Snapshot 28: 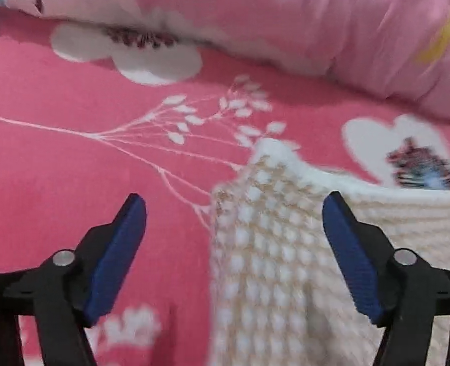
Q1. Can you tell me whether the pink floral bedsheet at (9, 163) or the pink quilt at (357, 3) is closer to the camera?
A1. the pink floral bedsheet

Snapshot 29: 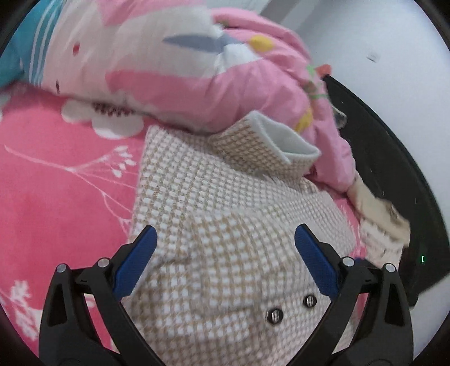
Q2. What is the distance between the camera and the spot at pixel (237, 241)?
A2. around 18.4 cm

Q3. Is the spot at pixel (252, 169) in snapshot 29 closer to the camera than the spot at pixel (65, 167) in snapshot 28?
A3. no

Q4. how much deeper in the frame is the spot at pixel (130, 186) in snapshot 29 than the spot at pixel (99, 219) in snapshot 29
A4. around 5.0 cm

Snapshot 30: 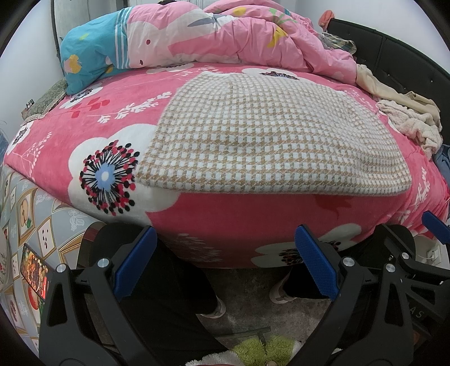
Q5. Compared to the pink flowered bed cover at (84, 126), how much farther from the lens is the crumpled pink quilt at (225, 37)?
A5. around 14.2 cm

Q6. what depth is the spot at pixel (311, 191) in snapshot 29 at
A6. around 42.6 cm

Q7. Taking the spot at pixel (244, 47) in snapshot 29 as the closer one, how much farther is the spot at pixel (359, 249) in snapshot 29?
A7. around 12.9 cm

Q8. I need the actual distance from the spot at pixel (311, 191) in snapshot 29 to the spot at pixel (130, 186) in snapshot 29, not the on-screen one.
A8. around 42.0 cm

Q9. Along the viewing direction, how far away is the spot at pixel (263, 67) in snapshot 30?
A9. around 52.9 cm

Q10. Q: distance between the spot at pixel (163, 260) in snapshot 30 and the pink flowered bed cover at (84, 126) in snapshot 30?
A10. around 36.6 cm

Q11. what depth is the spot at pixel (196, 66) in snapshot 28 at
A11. around 37.1 cm

